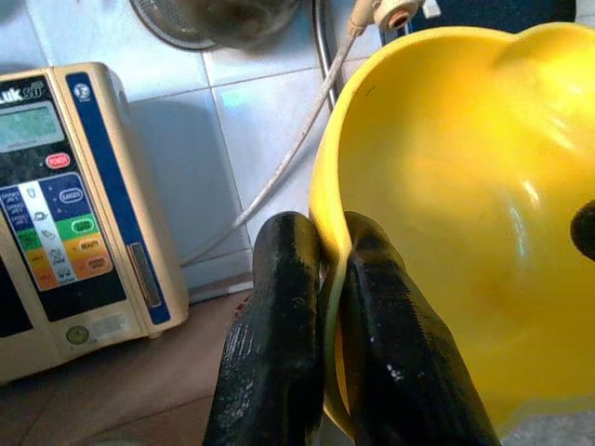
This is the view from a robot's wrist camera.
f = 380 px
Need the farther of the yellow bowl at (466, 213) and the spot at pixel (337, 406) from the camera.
I think the yellow bowl at (466, 213).
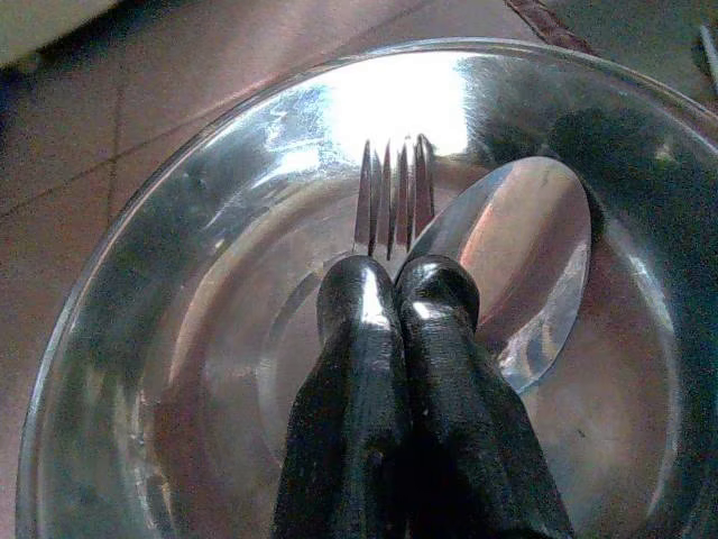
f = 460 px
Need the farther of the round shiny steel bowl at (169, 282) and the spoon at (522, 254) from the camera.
I think the round shiny steel bowl.
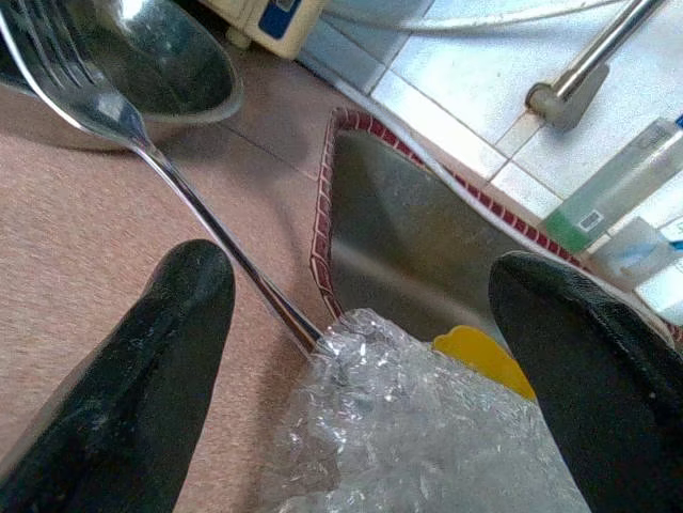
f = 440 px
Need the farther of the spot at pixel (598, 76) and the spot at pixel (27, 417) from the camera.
I think the spot at pixel (598, 76).
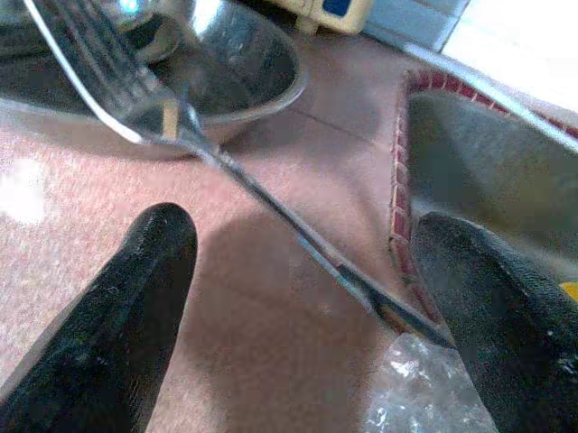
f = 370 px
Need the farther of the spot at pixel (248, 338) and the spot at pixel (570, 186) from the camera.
I think the spot at pixel (570, 186).
